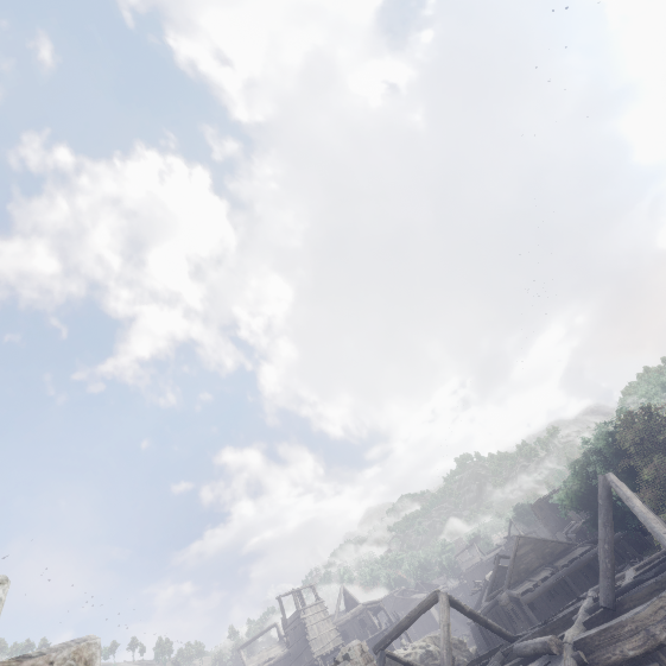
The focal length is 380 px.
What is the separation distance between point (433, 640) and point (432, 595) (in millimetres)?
25690

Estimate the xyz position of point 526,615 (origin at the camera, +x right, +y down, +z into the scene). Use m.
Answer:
(16.81, 24.80, 34.19)

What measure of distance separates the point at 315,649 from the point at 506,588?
18.3 m

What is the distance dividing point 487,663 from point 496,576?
117 ft

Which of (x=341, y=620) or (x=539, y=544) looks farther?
(x=341, y=620)

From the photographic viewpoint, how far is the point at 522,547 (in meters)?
37.9

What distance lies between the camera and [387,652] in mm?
19624

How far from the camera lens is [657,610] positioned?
36.7 feet

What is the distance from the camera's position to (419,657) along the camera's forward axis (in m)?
33.3

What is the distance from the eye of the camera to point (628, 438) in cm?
2500

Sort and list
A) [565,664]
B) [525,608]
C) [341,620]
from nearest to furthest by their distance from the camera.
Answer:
[565,664]
[525,608]
[341,620]

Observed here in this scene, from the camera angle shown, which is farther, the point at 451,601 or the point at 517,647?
the point at 451,601

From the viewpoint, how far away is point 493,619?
42693mm

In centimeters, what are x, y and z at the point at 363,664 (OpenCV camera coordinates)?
(103, 1161, 1350)

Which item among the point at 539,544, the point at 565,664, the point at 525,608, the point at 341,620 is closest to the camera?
the point at 565,664

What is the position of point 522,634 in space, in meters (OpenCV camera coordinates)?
(8.86, 14.21, 18.37)

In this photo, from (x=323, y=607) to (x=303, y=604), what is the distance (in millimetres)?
3189

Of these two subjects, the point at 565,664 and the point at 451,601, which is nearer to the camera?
the point at 565,664

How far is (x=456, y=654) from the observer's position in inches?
1418

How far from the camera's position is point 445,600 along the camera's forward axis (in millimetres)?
17912

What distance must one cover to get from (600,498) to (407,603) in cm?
7530

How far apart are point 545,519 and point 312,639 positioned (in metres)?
58.5

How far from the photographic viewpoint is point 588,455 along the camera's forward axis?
125 feet
